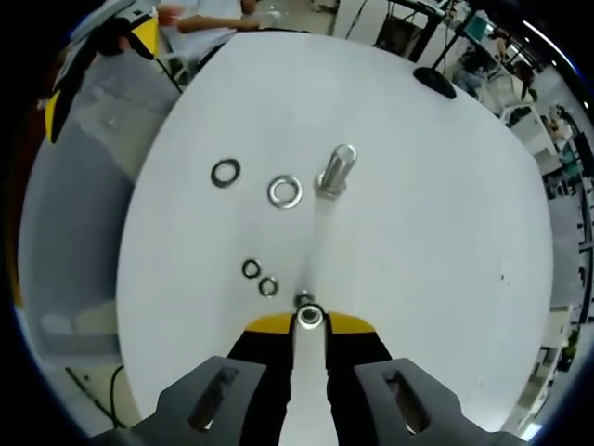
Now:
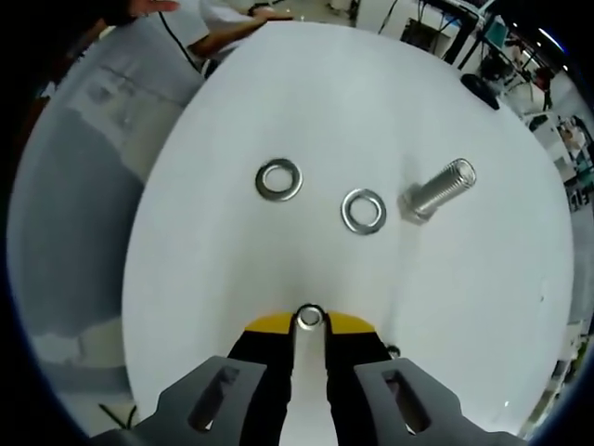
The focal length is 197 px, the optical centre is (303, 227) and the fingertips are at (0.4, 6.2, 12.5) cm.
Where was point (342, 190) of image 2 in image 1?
[269, 176]
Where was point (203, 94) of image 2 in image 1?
[179, 107]
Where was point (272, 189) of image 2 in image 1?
[222, 180]
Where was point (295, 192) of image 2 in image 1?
[237, 181]
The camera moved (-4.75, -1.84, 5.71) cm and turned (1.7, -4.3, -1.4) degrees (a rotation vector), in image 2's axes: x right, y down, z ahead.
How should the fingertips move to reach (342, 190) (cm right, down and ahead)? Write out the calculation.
In image 1: (269, 176)
Lens distortion: small
With the camera's turn undone = (269, 176) rotated by (-1.7, 4.3, 1.4) degrees = (285, 182)
Disparity in x = 285 - 342 = -57 px
Pixels from centre = 285 - 303 = -18 px
Depth = (focal length * move right - pixels from centre * move ahead) / disparity = (197 * (-4.75) - (-18) * 5.71) / (-57) = (-935.75 - (-102.78)) / (-57) = -832.97 / (-57) = 14.6 cm
Right of the camera = (x - centre x) * depth / focal length = (342 - 303) * 14.6 / 197 = 2.9 cm
Down from the camera = (y - centre y) * depth / focal length = (190 - 227) * 14.6 / 197 = -2.7 cm
From the fingertips = (right, down, depth) - fingertips = (2.9, -2.7, 14.6) - (0.4, 6.2, 12.5) = (2.5, -8.9, 2.1) cm
Between the fingers? no
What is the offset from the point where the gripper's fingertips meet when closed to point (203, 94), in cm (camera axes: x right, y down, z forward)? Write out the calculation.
In image 1: (179, 107)
Lens distortion: too large to triangulate
Depth ≈ 17.3 cm
Right of the camera ≈ -11.9 cm
Down from the camera ≈ -15.9 cm
From the fingertips = (right, down, depth) - fingertips = (-11.9, -15.9, 17.3) - (0.4, 6.2, 12.5) = (-12.3, -22.1, 4.8) cm
Between the fingers? no
